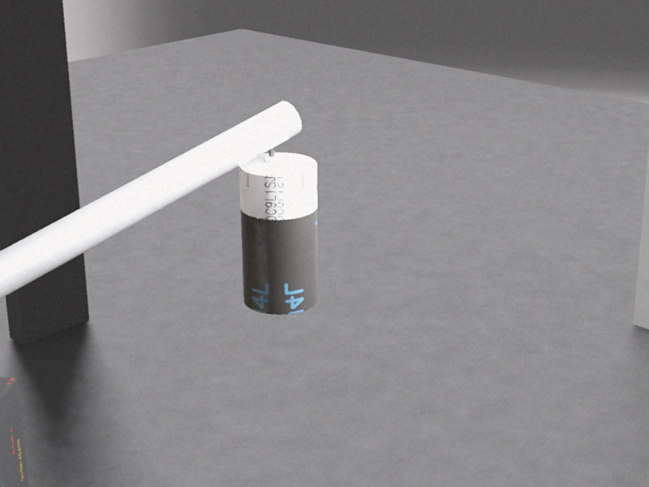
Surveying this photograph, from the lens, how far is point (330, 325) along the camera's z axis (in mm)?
3042

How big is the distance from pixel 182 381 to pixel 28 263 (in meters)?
2.44

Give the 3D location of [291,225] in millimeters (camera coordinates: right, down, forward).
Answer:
(-11, -6, 403)

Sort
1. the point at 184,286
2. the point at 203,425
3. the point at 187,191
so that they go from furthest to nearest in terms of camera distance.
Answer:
the point at 184,286, the point at 203,425, the point at 187,191

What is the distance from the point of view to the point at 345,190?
4.05 meters

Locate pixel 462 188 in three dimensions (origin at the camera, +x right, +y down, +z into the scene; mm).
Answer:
(458, -182, 4054)

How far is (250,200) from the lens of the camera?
15.86 inches

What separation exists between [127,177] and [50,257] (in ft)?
12.78

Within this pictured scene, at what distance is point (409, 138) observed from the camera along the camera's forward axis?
463.2 centimetres

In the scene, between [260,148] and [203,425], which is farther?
[203,425]

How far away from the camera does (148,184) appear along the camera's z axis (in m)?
0.38

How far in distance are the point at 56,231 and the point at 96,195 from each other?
372.5cm

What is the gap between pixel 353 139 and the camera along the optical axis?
4628 mm

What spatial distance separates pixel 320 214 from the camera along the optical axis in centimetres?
382.1

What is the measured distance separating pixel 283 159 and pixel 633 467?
2140mm

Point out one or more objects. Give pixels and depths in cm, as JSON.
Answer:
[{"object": "battery", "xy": [279, 233], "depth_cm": 40.3}]

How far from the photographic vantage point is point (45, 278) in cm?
294.3

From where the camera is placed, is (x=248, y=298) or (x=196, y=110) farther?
(x=196, y=110)
